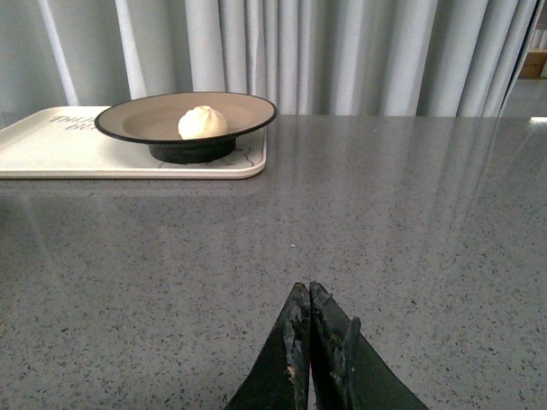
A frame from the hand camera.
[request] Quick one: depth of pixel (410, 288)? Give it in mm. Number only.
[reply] 253
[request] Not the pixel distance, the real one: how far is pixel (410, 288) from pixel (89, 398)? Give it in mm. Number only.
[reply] 209
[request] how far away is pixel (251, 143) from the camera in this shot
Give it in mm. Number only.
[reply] 501
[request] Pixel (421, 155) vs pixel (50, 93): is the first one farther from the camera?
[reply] No.
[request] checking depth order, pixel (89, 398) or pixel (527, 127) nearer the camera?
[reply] pixel (89, 398)
